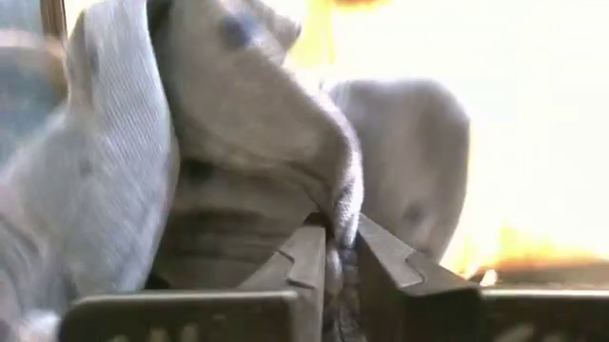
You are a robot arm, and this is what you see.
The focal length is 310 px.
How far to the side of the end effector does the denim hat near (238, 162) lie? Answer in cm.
That's 3.9 cm left.
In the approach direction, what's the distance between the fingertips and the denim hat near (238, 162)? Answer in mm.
About 19 mm.
